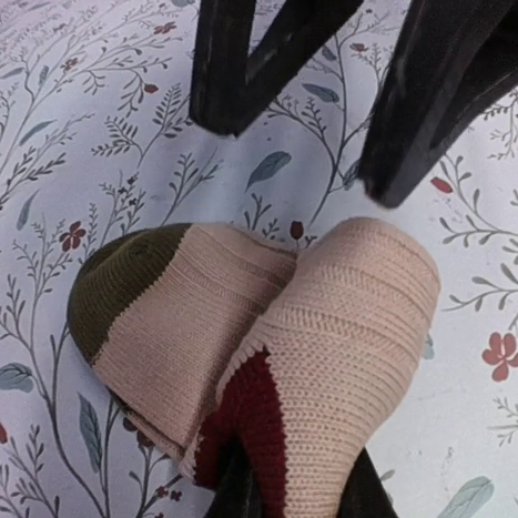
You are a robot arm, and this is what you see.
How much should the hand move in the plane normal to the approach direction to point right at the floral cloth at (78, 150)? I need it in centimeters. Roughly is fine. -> 12 cm to the left, then 7 cm up
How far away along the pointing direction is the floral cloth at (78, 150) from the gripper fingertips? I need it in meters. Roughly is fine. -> 0.12 m
